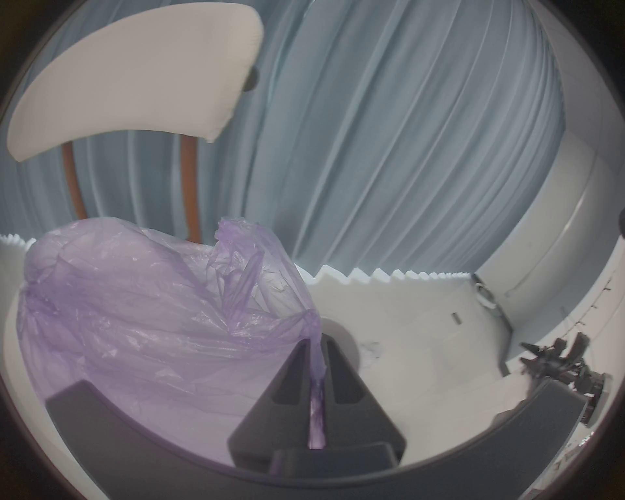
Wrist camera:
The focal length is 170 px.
Query: Depth to point (257, 188), please.
1. 22.2 centimeters
2. 48.0 centimeters
Result: 2.
Query: Quick one: depth of point (383, 300)?
1. 211.4 centimeters
2. 97.5 centimeters
Result: 2.
Query: What's the spatial distance between point (383, 300) and point (212, 155)?
1. 23.9 centimeters
2. 110.3 centimeters
3. 11.1 centimeters
4. 51.3 centimeters
Result: 2.
Query: What distance separates point (431, 271) from the camera?
1. 656.5 centimeters
2. 135.3 centimeters
3. 387.7 centimeters
4. 229.0 centimeters
Result: 2.
Query: Point (201, 190) — depth?
1. 96.4 centimeters
2. 22.5 centimeters
3. 46.6 centimeters
Result: 3.
Query: Going by depth from the camera, is point (212, 155) the nearer one relative to point (403, 269)?
1. Yes
2. No
Result: 1.
